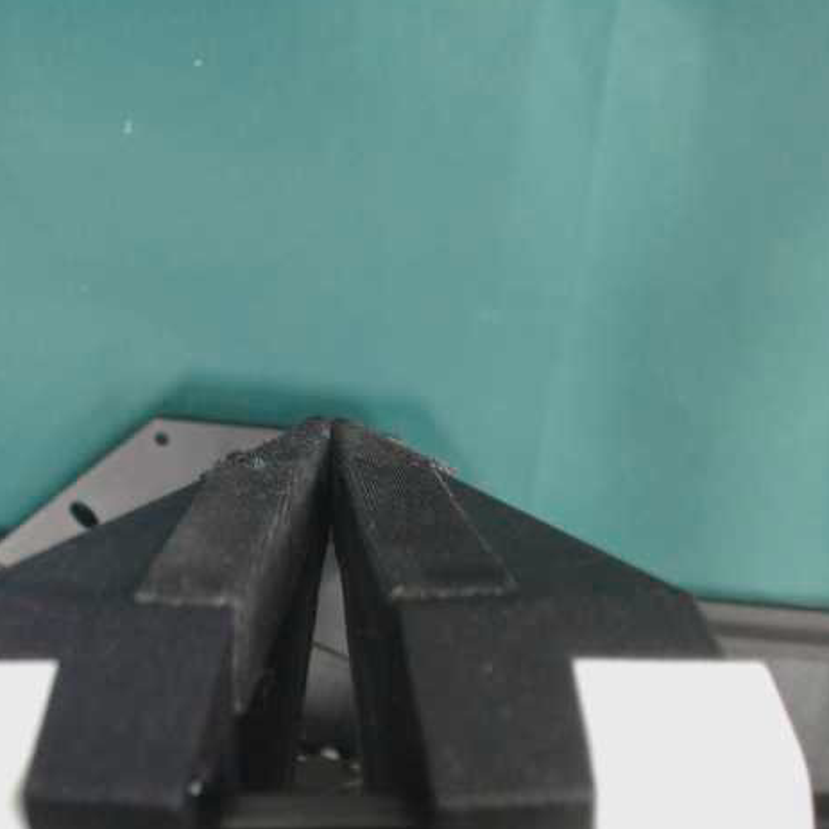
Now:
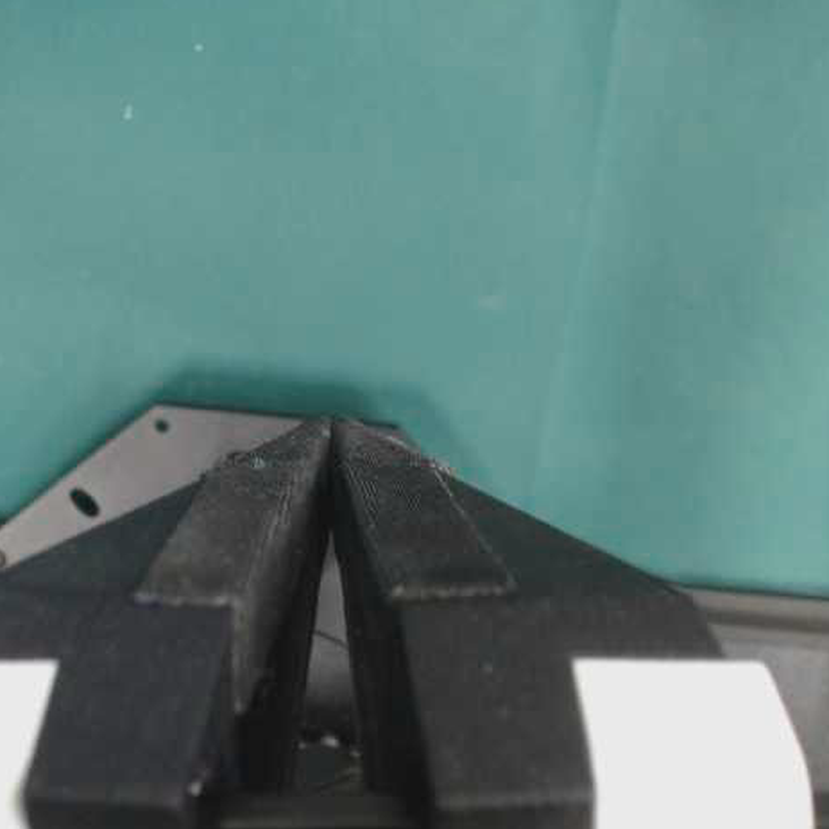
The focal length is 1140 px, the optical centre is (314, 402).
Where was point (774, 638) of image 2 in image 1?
[774, 649]
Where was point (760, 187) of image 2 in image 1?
[757, 199]
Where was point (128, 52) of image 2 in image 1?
[127, 67]
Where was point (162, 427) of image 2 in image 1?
[161, 440]
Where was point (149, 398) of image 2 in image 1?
[148, 412]
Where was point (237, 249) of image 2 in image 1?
[236, 263]
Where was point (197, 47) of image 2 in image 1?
[196, 62]
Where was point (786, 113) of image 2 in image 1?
[783, 126]
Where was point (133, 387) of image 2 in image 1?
[132, 400]
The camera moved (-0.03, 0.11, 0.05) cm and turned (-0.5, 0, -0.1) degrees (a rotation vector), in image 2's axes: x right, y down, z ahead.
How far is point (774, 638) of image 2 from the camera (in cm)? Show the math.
Same point in image 1: (774, 649)
Lens distortion: small
Without the rotation = (774, 649) rotated by (0.5, 0, 0.1) degrees = (773, 639)
Shift in x = 773 - 774 = -1 px, too small to triangulate
Depth by eye ≈ 43.6 cm
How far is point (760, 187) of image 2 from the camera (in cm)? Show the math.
Same point in image 1: (757, 199)
Lens distortion: small
Without the rotation = (757, 199) rotated by (0.5, 0, 0.1) degrees = (758, 189)
Shift in x = 758 - 760 = -2 px, too small to triangulate
Depth by eye ≈ 39.5 cm
